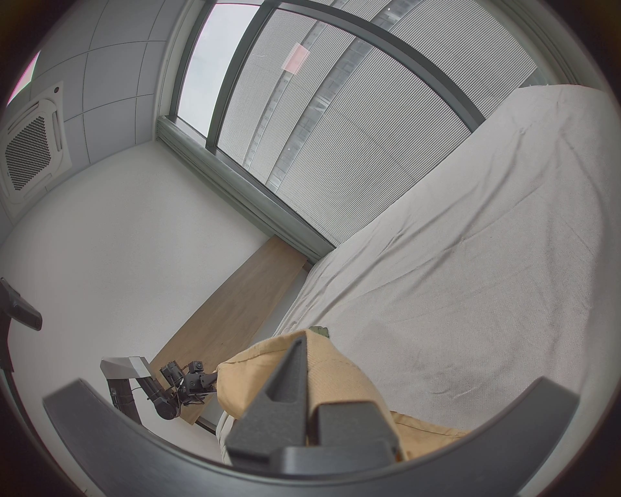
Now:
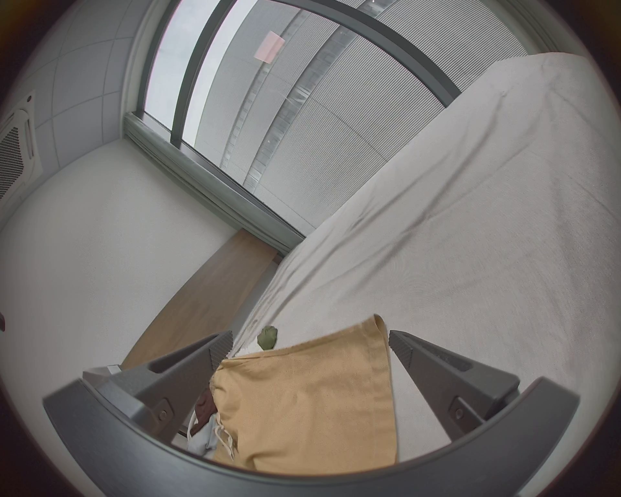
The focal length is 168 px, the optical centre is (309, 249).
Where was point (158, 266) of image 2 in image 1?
[194, 267]
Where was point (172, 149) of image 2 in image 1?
[209, 156]
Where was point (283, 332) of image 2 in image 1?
[334, 330]
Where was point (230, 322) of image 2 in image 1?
[265, 322]
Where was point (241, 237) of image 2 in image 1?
[274, 243]
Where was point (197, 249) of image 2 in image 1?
[232, 253]
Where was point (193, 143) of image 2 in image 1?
[226, 150]
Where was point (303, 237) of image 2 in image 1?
[333, 246]
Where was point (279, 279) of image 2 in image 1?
[314, 284]
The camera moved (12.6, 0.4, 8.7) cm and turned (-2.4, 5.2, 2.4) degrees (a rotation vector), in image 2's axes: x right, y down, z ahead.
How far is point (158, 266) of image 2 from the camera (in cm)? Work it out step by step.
In image 1: (194, 267)
Lens distortion: too large to triangulate
Estimated depth ≈ 91.7 cm
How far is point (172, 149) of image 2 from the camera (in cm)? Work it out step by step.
In image 1: (209, 156)
Lens distortion: too large to triangulate
Estimated depth ≈ 106.6 cm
